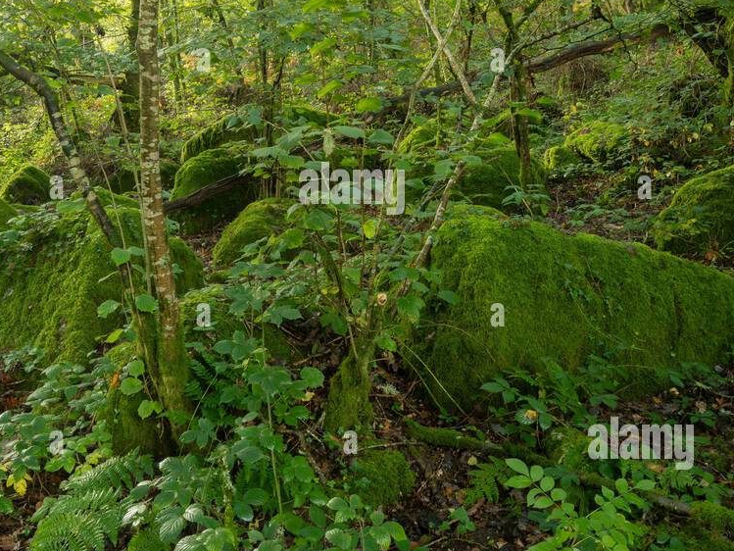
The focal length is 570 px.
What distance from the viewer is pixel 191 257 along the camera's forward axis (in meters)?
4.76

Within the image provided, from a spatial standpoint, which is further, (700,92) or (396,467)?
(700,92)

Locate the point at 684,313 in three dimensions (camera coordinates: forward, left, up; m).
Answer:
(4.93, -2.66, -0.30)

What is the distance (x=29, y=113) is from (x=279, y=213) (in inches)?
384

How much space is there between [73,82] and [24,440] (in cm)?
218

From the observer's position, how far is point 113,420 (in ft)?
11.0

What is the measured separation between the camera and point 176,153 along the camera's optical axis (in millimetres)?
10307

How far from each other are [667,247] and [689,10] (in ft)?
11.6

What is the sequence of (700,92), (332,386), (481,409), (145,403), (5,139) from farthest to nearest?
(5,139)
(700,92)
(481,409)
(332,386)
(145,403)

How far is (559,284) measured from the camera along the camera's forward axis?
4.61 m

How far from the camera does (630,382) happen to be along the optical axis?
4520 mm

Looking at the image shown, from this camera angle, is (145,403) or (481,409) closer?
(145,403)

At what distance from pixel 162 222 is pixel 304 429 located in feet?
4.75

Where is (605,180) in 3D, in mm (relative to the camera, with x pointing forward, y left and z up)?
(9020, -3721, 1505)

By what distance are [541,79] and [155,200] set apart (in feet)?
43.6

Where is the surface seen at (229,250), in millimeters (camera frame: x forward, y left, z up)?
(6063, 1467, 279)

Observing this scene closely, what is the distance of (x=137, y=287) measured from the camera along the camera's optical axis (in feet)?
11.3

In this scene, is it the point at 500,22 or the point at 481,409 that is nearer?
the point at 481,409

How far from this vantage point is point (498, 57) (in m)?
3.54

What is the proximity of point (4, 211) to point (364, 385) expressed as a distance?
5.32m

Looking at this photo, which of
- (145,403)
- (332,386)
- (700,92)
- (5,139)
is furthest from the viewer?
(5,139)

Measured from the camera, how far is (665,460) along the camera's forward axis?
12.3 feet

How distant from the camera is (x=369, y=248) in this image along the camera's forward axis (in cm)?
431
